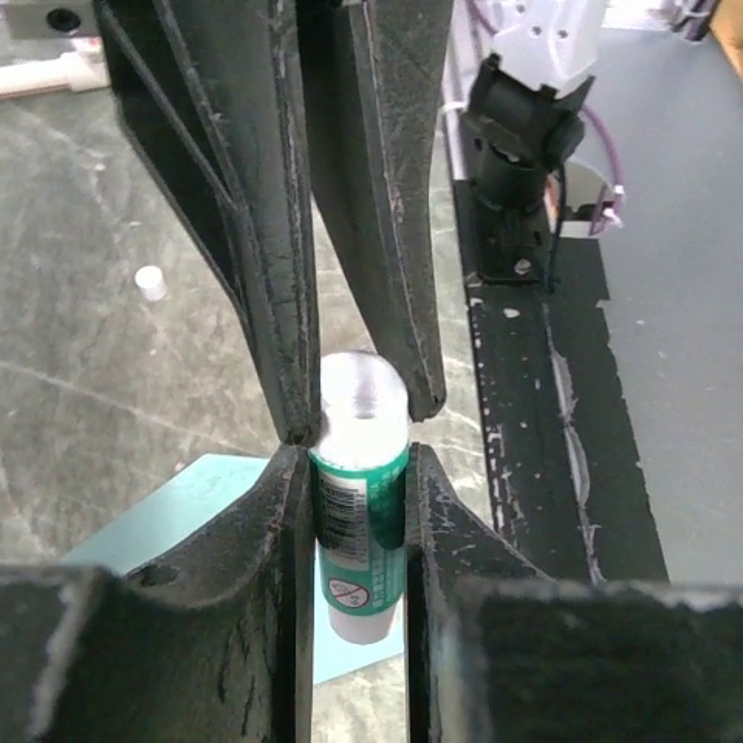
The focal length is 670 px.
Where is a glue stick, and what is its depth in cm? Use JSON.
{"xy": [358, 455], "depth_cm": 11.5}
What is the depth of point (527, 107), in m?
0.486
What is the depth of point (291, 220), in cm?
9.8
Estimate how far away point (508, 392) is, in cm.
52.9
